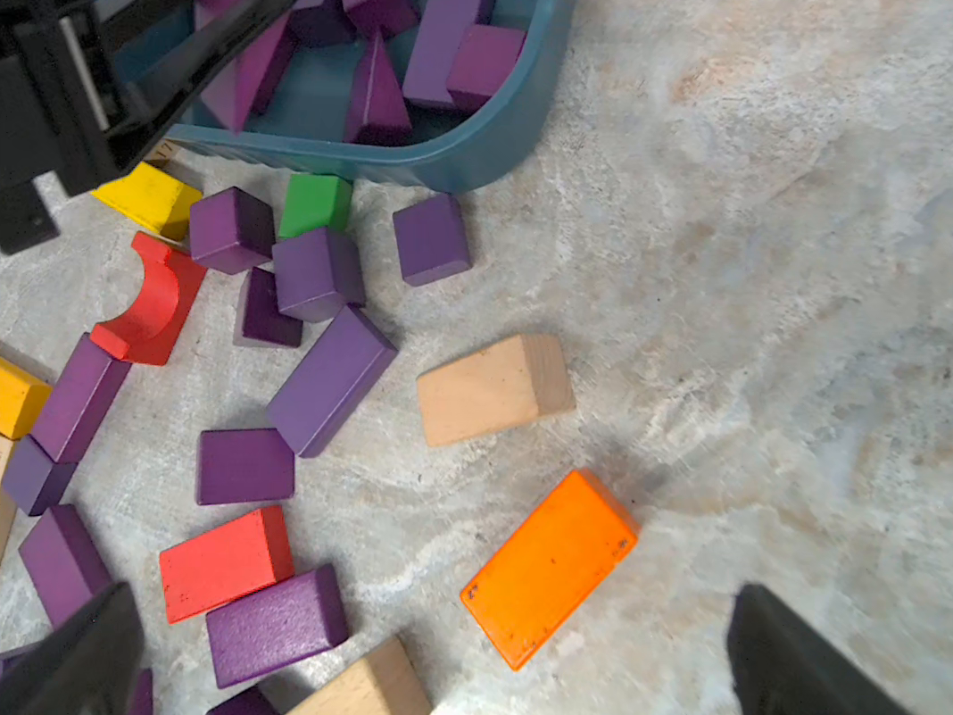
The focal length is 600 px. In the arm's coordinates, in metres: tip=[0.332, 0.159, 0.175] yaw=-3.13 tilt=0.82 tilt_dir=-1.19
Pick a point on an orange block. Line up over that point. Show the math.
Orange block: at (547, 569)
Spot straight below the gripper: (583, 536)
Error right in the picture ≈ -0.014 m
Error up in the picture ≈ -0.011 m
Picture right, in the arm's axes = (cos(yaw), sin(yaw)) = (cos(-3.13), sin(-3.13)) = (-1.000, -0.012)
Picture up, in the arm's axes = (-sin(yaw), cos(yaw)) = (0.012, -1.000)
Move = error right × picture right + error up × picture up = -0.014 × (-1.000, -0.012) + (-0.011) × (0.012, -1.000) = (0.014, 0.011) m
Target = tip + move = (0.332, 0.159) + (0.014, 0.011) = (0.346, 0.170) m
Length of the move = √(0.014² + 0.011²) = 0.018 m
Already lined up (within 0.02 m)? 0.018 < 0.02, so yes
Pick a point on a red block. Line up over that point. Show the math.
Red block: at (224, 566)
Spot straight below the gripper: (583, 536)
Error right in the picture ≈ -0.165 m
Error up in the picture ≈ -0.020 m
Picture right, in the arm's axes = (cos(yaw), sin(yaw)) = (cos(-3.13), sin(-3.13)) = (-1.000, -0.012)
Picture up, in the arm's axes = (-sin(yaw), cos(yaw)) = (0.012, -1.000)
Move = error right × picture right + error up × picture up = -0.165 × (-1.000, -0.012) + (-0.020) × (0.012, -1.000) = (0.165, 0.022) m
Target = tip + move = (0.332, 0.159) + (0.165, 0.022) = (0.497, 0.181) m
Length of the move = √(0.165² + 0.022²) = 0.166 m
Already lined up (within 0.02 m)? 0.166 ≥ 0.02, so no
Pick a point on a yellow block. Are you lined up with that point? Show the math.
Yellow block: at (148, 199)
Spot straight below the gripper: (583, 536)
Error right in the picture ≈ -0.233 m
Error up in the picture ≈ 0.154 m
Picture right, in the arm's axes = (cos(yaw), sin(yaw)) = (cos(-3.13), sin(-3.13)) = (-1.000, -0.012)
Picture up, in the arm's axes = (-sin(yaw), cos(yaw)) = (0.012, -1.000)
Move = error right × picture right + error up × picture up = -0.233 × (-1.000, -0.012) + 0.154 × (0.012, -1.000) = (0.235, -0.151) m
Target = tip + move = (0.332, 0.159) + (0.235, -0.151) = (0.567, 0.008) m
Length of the move = √(0.235² + (-0.151)²) = 0.279 m
Lined up (within 0.02 m)? 0.279 ≥ 0.02, so no
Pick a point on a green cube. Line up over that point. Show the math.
Green cube: at (317, 203)
Spot straight below the gripper: (583, 536)
Error right in the picture ≈ -0.122 m
Error up in the picture ≈ 0.136 m
Picture right, in the arm's axes = (cos(yaw), sin(yaw)) = (cos(-3.13), sin(-3.13)) = (-1.000, -0.012)
Picture up, in the arm's axes = (-sin(yaw), cos(yaw)) = (0.012, -1.000)
Move = error right × picture right + error up × picture up = -0.122 × (-1.000, -0.012) + 0.136 × (0.012, -1.000) = (0.124, -0.135) m
Target = tip + move = (0.332, 0.159) + (0.124, -0.135) = (0.456, 0.024) m
Length of the move = √(0.124² + (-0.135)²) = 0.183 m
Already lined up (within 0.02 m)? 0.183 ≥ 0.02, so no
